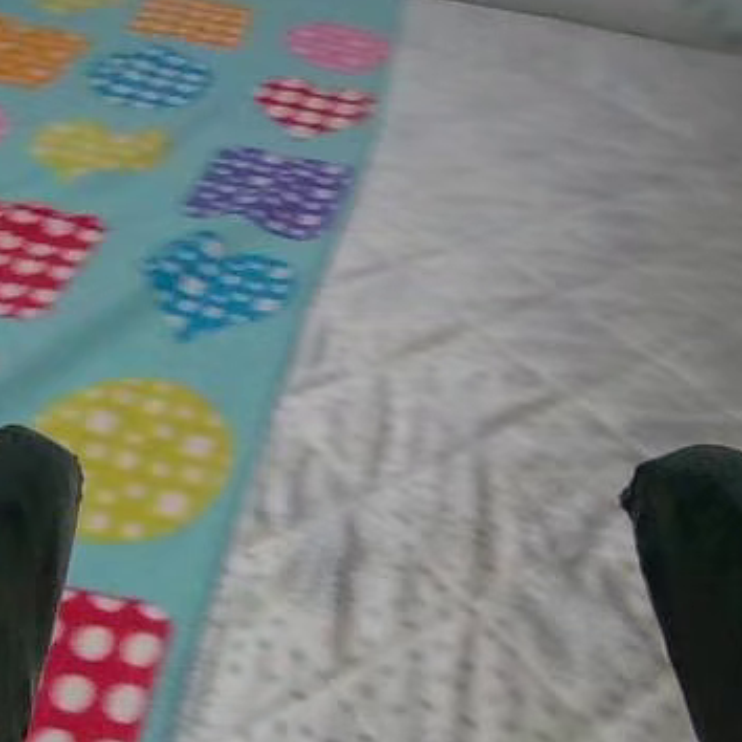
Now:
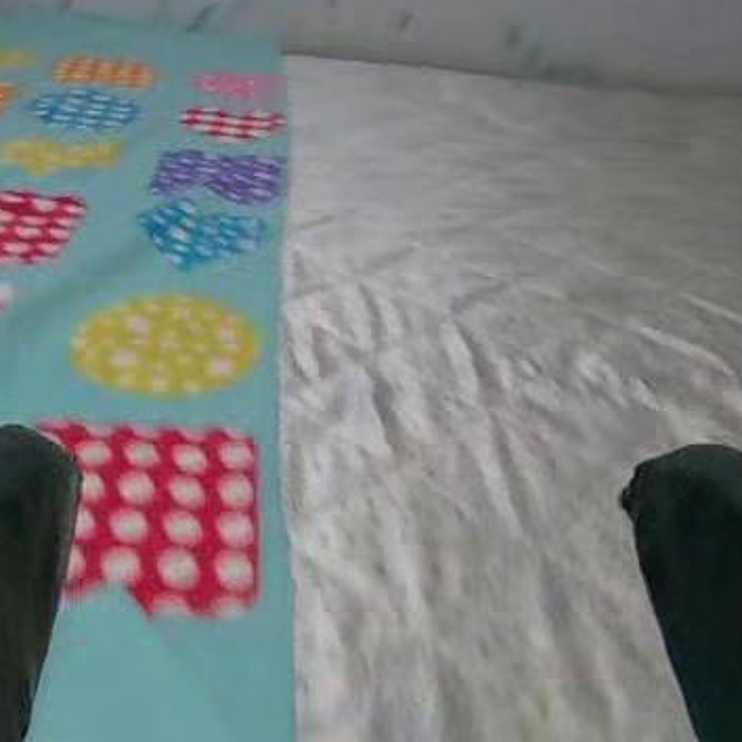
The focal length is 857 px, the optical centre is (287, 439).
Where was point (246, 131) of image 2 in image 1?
[326, 119]
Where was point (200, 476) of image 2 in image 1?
[93, 673]
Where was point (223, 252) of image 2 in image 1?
[235, 315]
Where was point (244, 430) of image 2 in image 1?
[165, 606]
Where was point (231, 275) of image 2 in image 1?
[232, 353]
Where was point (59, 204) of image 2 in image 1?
[75, 227]
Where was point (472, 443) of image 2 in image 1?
[431, 653]
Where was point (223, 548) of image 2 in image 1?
out of view
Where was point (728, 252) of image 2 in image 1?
out of view
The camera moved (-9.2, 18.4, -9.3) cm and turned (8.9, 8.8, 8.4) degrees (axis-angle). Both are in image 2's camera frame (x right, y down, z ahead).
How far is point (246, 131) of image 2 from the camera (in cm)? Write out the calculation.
In image 1: (326, 119)
Lens distortion: small
Without the rotation = (326, 119) rotated by (-8.9, -8.8, -8.4) degrees = (159, 269)
Disparity in y = 269 − 131 = 138 px
Pixels from centre = 269 − 439 = -170 px
Depth = (focal length × move down − pixels from centre × move ahead) ÷ disparity = (857 × 18.4 − (-170) × (-9.3)) ÷ 138 = (15768.8 − 1581) ÷ 138 = 14187.8 ÷ 138 = 102.8 cm
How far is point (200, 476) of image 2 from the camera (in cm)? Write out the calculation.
In image 1: (93, 673)
Lens distortion: small
Without the rotation = (93, 673) rotated by (-8.9, -8.8, -8.4) degrees = (-17, 878)
Disparity in y = 878 − 476 = 402 px
Pixels from centre = 878 − 439 = 439 px
Depth = (focal length × move down − pixels from centre × move ahead) ÷ disparity = (857 × 18.4 − 439 × (-9.3)) ÷ 402 = (15768.8 − (-4082.7)) ÷ 402 = 19851.5 ÷ 402 = 49.4 cm
